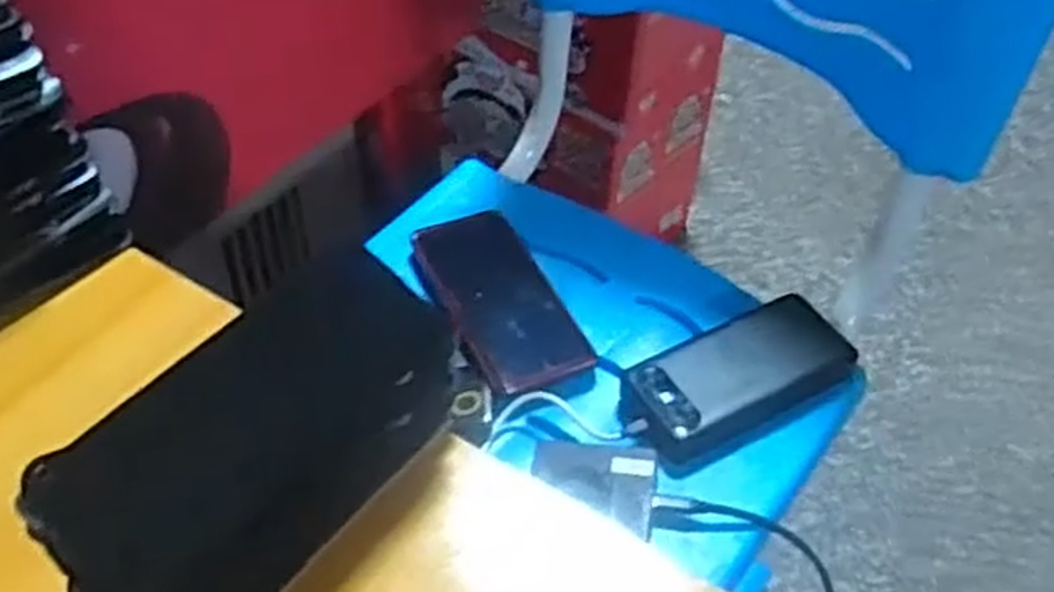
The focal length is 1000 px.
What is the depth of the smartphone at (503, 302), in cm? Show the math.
Edges: (445, 222), (553, 386)
Physical size parallel to the image plane ≈ 13.8 cm
Apparent size = √((553 − 445)² + (386 − 222)²) = 196 px
Distance from the camera = focal length × physical size / apparent size = 1000 × 13.8 / 196 = 70.4 cm
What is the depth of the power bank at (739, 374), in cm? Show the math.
Edges: (647, 442), (846, 338)
Physical size parallel to the image plane ≈ 14.9 cm
Apparent size = √((846 − 647)² + (442 − 338)²) = 225 px
Distance from the camera = focal length × physical size / apparent size = 1000 × 14.9 / 225 = 66.2 cm
